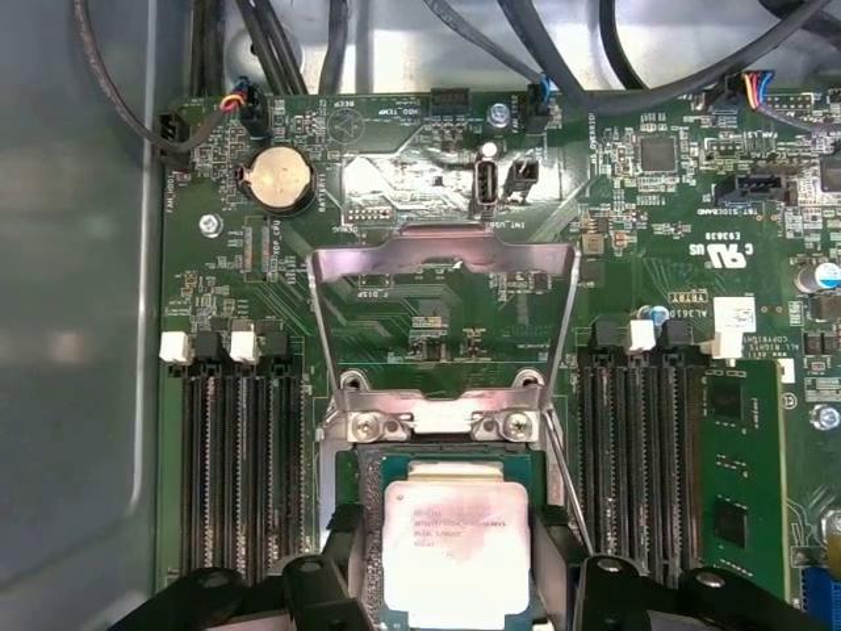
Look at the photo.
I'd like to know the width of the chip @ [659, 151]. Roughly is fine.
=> 12 mm
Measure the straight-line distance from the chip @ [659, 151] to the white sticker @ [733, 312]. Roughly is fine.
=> 57 mm
